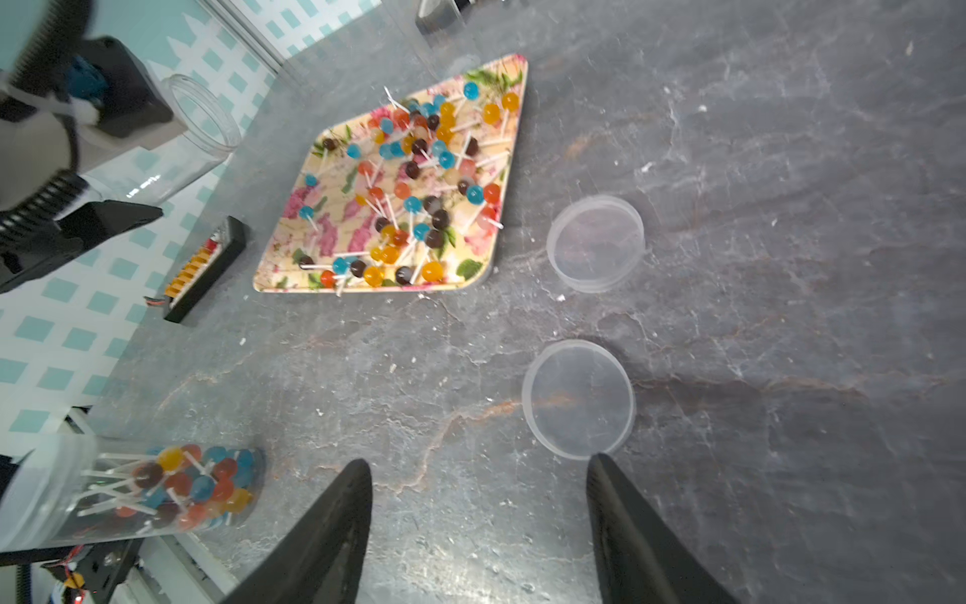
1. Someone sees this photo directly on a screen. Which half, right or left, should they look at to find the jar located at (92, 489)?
Left.
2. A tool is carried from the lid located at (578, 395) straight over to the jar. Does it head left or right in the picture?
Left.
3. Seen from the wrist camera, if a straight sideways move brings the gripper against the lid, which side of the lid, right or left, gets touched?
Left.
